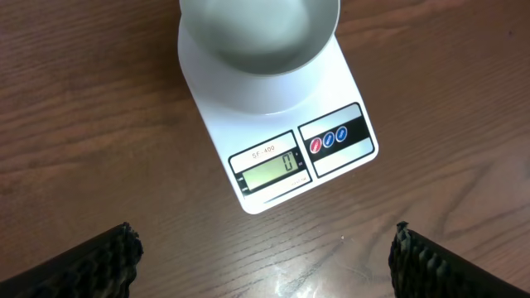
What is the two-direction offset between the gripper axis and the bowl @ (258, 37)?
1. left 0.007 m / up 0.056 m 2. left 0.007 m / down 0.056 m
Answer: 1. left 0.007 m / up 0.056 m
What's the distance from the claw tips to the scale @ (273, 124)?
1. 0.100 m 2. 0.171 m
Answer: 2. 0.171 m
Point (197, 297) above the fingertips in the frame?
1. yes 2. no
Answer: 2. no
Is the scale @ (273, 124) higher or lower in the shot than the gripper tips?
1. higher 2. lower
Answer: 1. higher
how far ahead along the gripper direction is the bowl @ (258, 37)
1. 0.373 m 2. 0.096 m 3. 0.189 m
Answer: 3. 0.189 m
